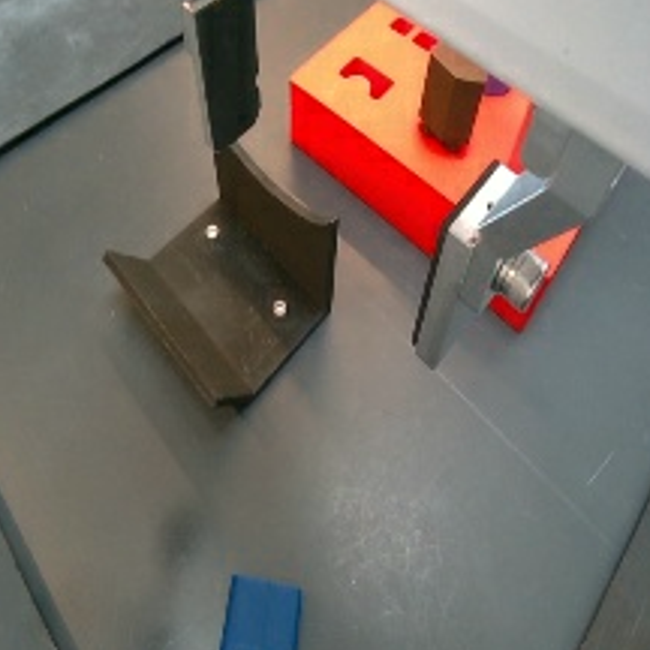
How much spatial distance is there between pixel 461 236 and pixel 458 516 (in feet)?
0.703

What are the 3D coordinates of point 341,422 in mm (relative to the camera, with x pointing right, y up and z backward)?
(10, -48, -311)

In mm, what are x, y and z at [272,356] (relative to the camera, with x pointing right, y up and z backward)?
(-36, -16, -320)

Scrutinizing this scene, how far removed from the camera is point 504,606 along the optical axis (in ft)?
0.886

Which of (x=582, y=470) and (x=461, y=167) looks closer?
(x=582, y=470)

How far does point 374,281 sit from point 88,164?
26.1 centimetres

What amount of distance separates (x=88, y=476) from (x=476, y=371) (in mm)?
261

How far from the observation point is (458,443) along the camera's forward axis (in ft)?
1.013

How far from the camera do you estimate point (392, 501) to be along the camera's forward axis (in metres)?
0.291

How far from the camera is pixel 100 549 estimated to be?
270mm

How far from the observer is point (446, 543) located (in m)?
0.282

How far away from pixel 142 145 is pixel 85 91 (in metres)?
0.078

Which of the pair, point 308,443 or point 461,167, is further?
point 461,167

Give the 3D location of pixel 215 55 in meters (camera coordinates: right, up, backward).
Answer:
(-0.038, 0.070, -0.159)

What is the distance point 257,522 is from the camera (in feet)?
0.923

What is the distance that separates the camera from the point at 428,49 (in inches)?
16.63

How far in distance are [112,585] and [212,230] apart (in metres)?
0.195

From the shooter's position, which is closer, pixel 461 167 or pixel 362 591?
pixel 362 591

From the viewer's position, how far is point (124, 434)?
0.980ft

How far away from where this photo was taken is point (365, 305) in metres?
0.350

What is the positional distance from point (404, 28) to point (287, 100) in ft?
0.389

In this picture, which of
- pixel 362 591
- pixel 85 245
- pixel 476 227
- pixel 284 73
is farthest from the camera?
pixel 284 73

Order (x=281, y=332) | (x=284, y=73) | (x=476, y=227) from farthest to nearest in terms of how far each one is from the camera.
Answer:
1. (x=284, y=73)
2. (x=281, y=332)
3. (x=476, y=227)
